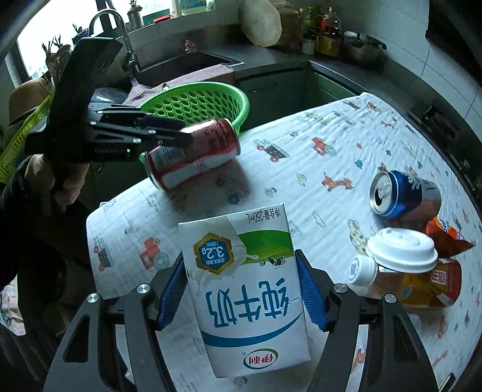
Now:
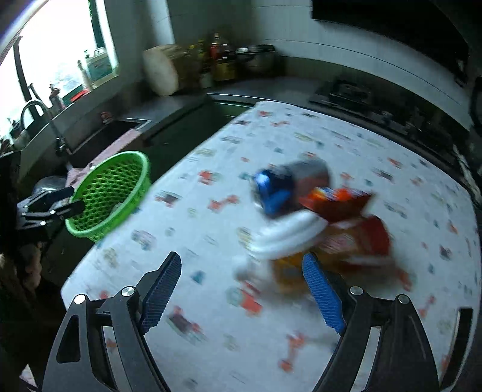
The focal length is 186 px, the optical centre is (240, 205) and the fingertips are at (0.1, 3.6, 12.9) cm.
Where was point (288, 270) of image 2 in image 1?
[405, 287]
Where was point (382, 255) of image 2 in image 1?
[452, 300]
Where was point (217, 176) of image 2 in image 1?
[331, 150]
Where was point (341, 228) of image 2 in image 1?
[441, 262]
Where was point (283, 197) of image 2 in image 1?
[403, 208]
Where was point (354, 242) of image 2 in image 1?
[445, 280]
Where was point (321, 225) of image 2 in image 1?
[434, 254]
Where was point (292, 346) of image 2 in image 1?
[357, 360]
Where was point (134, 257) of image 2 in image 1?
[213, 208]
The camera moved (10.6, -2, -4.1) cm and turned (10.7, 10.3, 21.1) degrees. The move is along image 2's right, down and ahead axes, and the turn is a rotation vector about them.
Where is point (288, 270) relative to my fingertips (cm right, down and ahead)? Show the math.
In image 1: (405, 287)
Lens distortion: too large to triangulate
Depth by eye ~ 16.1 cm
Right of the camera ~ 4.5 cm
Down from the camera ~ 6.0 cm
Offset = (right, down, depth) - fingertips = (4.5, 6.0, 16.1) - (0.1, 3.6, 12.9) = (4.4, 2.4, 3.2) cm
If I closed now, would that point be between the fingertips? no
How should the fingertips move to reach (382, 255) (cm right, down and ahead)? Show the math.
In image 1: (452, 300)
Lens distortion: too large to triangulate
Depth by eye ~ 15.0 cm
Right of the camera ~ 15.2 cm
Down from the camera ~ 5.4 cm
Offset = (right, down, depth) - fingertips = (15.2, 5.4, 15.0) - (0.1, 3.6, 12.9) = (15.1, 1.8, 2.1) cm
If I closed now, would that point be between the fingertips? no
